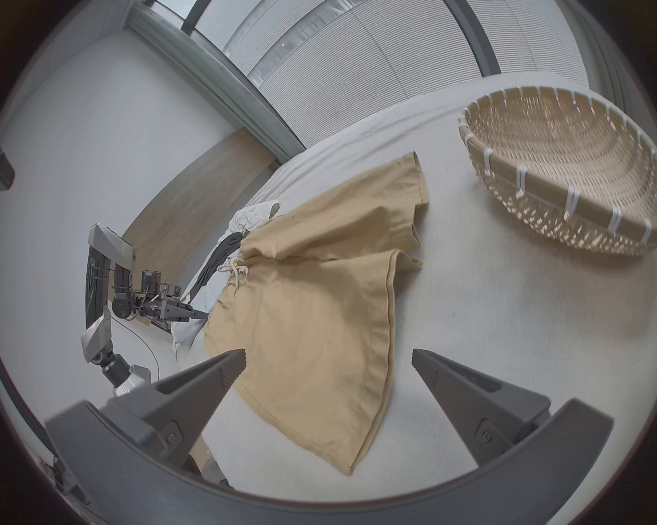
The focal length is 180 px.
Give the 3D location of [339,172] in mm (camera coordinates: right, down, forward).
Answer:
(32, -245, 446)

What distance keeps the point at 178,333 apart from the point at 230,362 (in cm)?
55.5

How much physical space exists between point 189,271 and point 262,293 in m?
0.90

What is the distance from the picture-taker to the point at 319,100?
941 mm

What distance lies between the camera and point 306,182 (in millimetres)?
584

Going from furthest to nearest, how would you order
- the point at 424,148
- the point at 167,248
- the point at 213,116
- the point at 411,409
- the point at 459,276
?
the point at 213,116 > the point at 167,248 > the point at 424,148 > the point at 459,276 > the point at 411,409

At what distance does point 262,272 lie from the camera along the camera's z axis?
343 millimetres

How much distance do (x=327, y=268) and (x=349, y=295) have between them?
0.149ft

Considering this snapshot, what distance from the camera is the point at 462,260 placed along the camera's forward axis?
0.14m

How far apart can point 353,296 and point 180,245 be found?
1106 mm

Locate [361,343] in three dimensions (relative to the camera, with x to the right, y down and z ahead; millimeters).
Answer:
(31, 74, 154)

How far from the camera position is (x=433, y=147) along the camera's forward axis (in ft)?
0.87

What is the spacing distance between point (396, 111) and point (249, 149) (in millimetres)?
1107

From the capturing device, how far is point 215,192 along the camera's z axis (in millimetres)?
1001

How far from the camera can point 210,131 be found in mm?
994

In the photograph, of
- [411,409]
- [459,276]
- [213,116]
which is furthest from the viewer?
[213,116]

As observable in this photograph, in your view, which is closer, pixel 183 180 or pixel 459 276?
pixel 459 276

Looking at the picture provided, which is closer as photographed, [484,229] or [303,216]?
[484,229]

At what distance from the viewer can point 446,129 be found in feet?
0.91

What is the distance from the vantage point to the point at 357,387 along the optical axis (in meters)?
0.13

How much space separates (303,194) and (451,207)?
1.406ft

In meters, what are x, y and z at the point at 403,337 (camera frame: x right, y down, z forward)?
(0.063, 0.061, 0.134)

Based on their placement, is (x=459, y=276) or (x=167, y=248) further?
(x=167, y=248)
